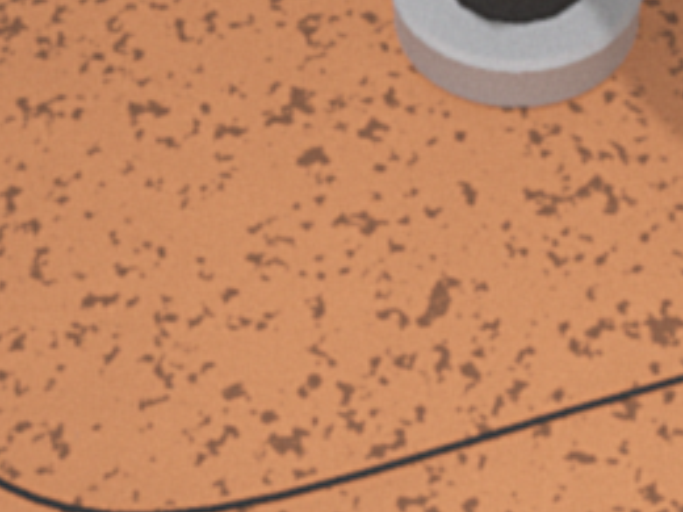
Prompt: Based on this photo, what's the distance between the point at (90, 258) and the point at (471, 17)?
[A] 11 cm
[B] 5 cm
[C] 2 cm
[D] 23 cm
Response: D

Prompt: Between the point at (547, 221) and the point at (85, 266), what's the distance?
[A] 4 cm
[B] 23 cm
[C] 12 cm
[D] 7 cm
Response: B

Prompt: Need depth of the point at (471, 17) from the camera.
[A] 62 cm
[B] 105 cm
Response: A

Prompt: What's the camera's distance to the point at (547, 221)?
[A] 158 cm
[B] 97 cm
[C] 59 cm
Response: C

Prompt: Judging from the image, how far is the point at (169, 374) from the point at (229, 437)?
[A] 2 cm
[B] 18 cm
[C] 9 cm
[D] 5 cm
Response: D

